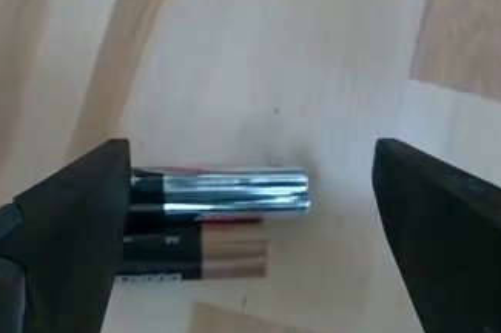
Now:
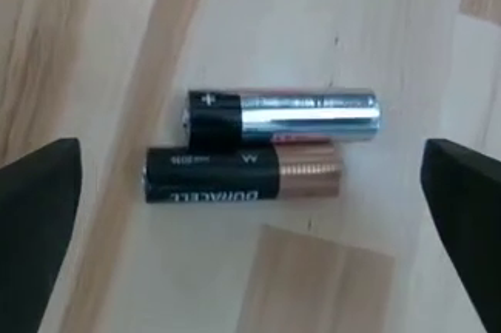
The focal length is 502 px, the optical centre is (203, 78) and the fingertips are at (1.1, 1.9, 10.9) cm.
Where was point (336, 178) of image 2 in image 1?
[263, 258]
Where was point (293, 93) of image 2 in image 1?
[220, 170]
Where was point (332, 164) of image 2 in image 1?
[258, 244]
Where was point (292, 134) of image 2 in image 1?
[219, 213]
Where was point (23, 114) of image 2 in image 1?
out of view
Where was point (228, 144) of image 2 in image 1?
[152, 223]
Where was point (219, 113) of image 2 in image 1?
[141, 192]
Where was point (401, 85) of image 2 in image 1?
[343, 157]
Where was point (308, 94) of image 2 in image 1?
[235, 172]
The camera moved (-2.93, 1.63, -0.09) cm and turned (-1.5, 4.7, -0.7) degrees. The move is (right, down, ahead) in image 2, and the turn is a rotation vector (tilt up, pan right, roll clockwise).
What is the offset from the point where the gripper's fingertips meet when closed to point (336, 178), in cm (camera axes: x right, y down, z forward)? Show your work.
Same point in image 1: (263, 258)
Lens distortion: small
With the camera's turn undone = (263, 258) rotated by (1.5, -4.7, 0.7) degrees = (219, 243)
Parallax in x = 219 - 336 = -117 px
Pixels from centre = 219 - 203 = 16 px
Depth = (focal length × move right - pixels from centre × move ahead) / parallax = (502 × (-2.93) - 16 × (-0.09)) / (-117) = (-1470.86 - (-1.44)) / (-117) = -1469.42 / (-117) = 12.6 cm
Right of the camera = (x - centre x) × depth / focal length = (336 - 203) × 12.6 / 502 = 3.3 cm
Down from the camera = (y - centre y) × depth / focal length = (178 - 78) × 12.6 / 502 = 2.5 cm
Offset = (right, down, depth) - fingertips = (3.3, 2.5, 12.6) - (1.1, 1.9, 10.9) = (2.2, 0.6, 1.7) cm
Between the fingers? maybe
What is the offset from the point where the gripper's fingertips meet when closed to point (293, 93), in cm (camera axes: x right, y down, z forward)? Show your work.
Same point in image 1: (220, 170)
Lens distortion: small
With the camera's turn undone = (220, 170) rotated by (1.5, -4.7, 0.7) degrees = (178, 156)
Parallax in x = 178 - 293 = -115 px
Pixels from centre = 178 - 203 = -25 px
Depth = (focal length × move right - pixels from centre × move ahead) / parallax = (502 × (-2.93) - (-25) × (-0.09)) / (-115) = (-1470.86 - 2.25) / (-115) = -1473.11 / (-115) = 12.8 cm
Right of the camera = (x - centre x) × depth / focal length = (293 - 203) × 12.8 / 502 = 2.3 cm
Down from the camera = (y - centre y) × depth / focal length = (93 - 78) × 12.8 / 502 = 0.4 cm
Offset = (right, down, depth) - fingertips = (2.3, 0.4, 12.8) - (1.1, 1.9, 10.9) = (1.2, -1.5, 1.9) cm
Between the fingers? no
